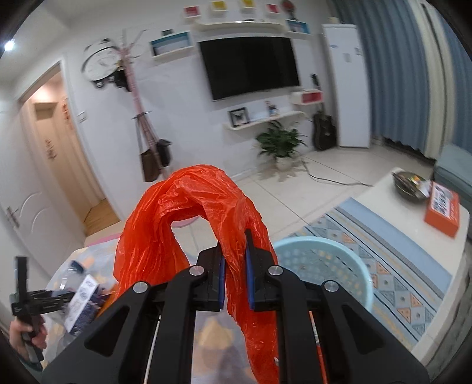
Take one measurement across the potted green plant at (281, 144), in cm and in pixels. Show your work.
Real size ≈ 40.5 cm
Opposite edges: (264, 132), (294, 154)
Apparent size = sqrt((294 - 264)^2 + (154 - 132)^2) = 37 px
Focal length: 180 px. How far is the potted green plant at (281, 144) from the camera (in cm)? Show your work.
Distance from the camera = focal length * real size / apparent size = 180 * 40.5 / 37 = 197.0 cm
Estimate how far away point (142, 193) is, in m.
1.728
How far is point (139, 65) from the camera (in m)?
1.196
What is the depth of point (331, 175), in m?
1.731
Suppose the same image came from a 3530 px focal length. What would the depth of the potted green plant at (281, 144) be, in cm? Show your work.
Distance from the camera = focal length * real size / apparent size = 3530 * 40.5 / 37 = 3863.9 cm
